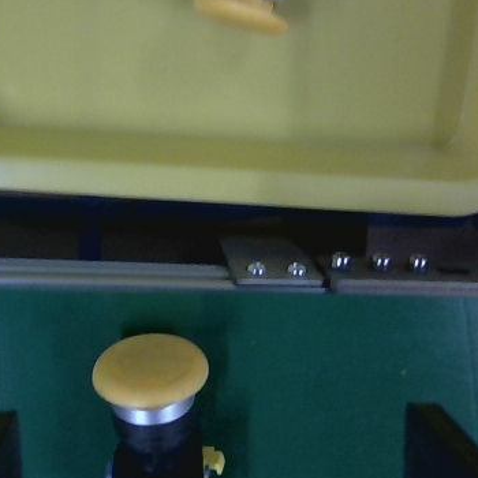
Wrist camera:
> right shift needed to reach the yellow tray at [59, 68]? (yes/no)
no
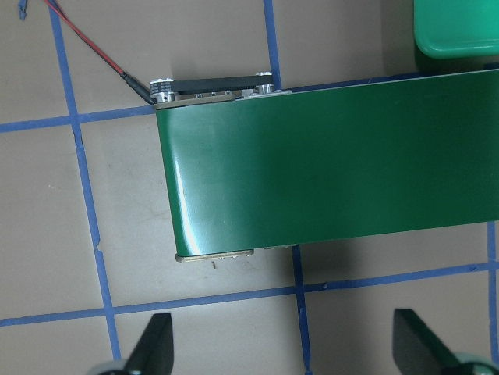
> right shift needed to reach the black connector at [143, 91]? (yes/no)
no
